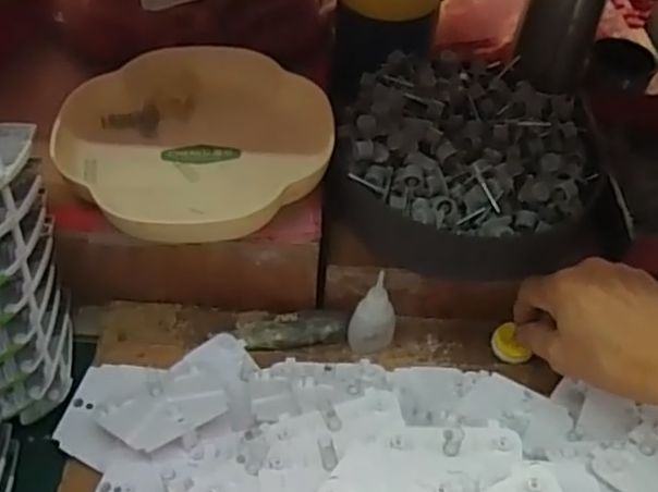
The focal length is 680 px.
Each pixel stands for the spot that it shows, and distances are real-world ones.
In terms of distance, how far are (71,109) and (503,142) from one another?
34.4 centimetres

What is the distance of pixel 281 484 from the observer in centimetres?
38.9

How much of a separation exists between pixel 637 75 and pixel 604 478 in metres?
0.388

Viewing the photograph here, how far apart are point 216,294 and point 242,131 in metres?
0.138

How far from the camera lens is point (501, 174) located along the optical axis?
50.8 centimetres

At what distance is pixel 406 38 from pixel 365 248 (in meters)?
0.234

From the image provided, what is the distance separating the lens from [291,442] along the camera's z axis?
1.353 ft

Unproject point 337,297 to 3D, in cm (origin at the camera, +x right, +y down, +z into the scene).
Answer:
(0.6, 4.1, 53.8)

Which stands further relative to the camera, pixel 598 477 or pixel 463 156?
pixel 463 156

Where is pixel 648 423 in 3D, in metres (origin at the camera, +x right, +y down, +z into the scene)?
(0.203, 0.113, 0.432)

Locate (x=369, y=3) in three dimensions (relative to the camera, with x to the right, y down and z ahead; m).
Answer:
(0.036, -0.213, 0.597)

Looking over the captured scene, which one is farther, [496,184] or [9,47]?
[9,47]

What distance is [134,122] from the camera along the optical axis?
0.552 meters

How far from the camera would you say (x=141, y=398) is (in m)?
0.457

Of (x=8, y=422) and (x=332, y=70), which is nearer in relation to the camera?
(x=8, y=422)

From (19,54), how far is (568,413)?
0.531 meters

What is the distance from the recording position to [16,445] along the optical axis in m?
0.455

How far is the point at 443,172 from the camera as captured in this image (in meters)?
0.514

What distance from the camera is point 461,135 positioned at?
1.769ft

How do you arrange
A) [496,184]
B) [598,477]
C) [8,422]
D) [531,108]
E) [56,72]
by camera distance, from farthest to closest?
1. [56,72]
2. [531,108]
3. [496,184]
4. [8,422]
5. [598,477]

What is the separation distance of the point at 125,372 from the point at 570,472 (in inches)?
11.73

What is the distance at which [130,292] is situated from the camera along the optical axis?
531 millimetres

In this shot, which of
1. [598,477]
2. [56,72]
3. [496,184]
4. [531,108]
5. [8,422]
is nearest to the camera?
[598,477]
